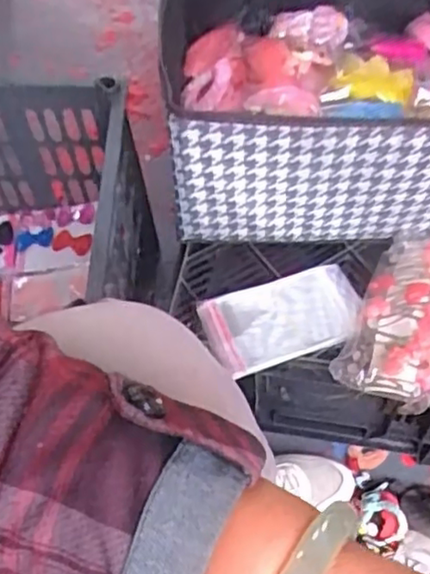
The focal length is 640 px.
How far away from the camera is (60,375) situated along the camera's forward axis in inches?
10.29

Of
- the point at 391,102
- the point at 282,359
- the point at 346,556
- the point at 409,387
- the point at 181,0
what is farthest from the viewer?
the point at 181,0

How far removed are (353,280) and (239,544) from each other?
0.563 metres

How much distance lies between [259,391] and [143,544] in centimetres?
50.6

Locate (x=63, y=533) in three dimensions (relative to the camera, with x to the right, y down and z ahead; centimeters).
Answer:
(-5.7, 9.2, 23.1)

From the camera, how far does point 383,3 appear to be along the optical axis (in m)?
0.854

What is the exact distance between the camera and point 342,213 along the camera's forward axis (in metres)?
0.682

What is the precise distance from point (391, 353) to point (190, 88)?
1.296 ft

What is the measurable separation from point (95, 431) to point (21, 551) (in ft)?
0.174

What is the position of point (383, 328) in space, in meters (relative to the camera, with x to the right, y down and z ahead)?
(0.168, 0.042, 0.631)

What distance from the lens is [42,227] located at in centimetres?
94.9

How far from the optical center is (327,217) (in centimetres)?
68.8

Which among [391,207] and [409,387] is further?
[391,207]

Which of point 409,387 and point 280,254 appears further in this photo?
point 280,254

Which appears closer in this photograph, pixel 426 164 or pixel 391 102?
pixel 426 164

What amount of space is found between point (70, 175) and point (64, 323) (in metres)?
0.589

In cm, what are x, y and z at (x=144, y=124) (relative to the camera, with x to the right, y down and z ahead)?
(-10.8, -24.6, 109.8)

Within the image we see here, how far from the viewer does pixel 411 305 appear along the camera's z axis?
631mm

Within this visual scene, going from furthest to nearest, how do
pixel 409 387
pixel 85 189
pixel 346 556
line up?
pixel 85 189 → pixel 409 387 → pixel 346 556

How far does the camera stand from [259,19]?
0.862 m

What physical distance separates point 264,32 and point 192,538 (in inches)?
27.74

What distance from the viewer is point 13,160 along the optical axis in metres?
0.892

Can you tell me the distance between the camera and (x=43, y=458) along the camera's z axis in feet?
0.776
